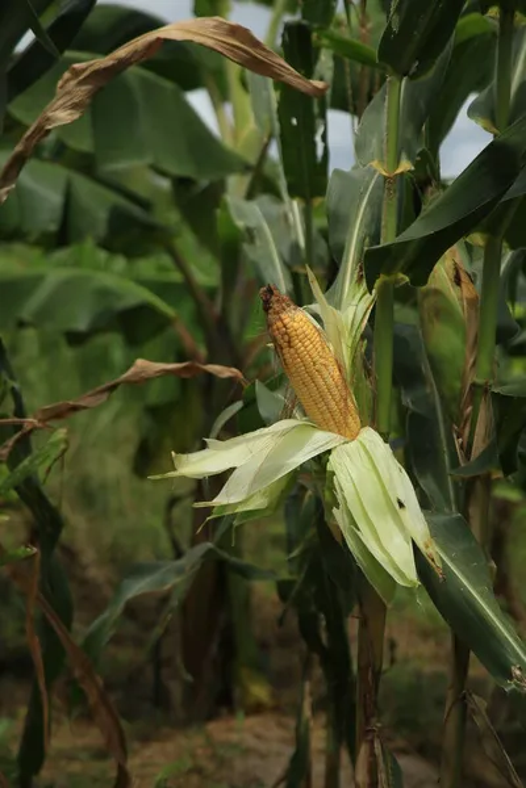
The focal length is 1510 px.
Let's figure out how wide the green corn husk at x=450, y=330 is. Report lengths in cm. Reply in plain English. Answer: The breadth of the green corn husk at x=450, y=330 is about 5.9cm.
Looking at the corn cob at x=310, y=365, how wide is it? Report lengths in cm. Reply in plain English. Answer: The span of the corn cob at x=310, y=365 from edge to edge is 4.9cm.
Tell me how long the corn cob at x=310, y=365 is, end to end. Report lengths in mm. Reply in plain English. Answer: The estimated length of the corn cob at x=310, y=365 is 169mm.
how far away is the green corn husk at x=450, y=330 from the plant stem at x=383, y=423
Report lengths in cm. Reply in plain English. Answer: The plant stem at x=383, y=423 and the green corn husk at x=450, y=330 are 17.1cm apart.
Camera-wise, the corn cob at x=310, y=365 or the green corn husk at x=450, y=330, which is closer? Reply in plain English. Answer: When the corn cob at x=310, y=365 and the green corn husk at x=450, y=330 are compared by distance to the camera, the closer is the corn cob.
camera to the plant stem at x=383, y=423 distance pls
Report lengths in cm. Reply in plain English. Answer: The camera is separated from the plant stem at x=383, y=423 by 158.7cm.
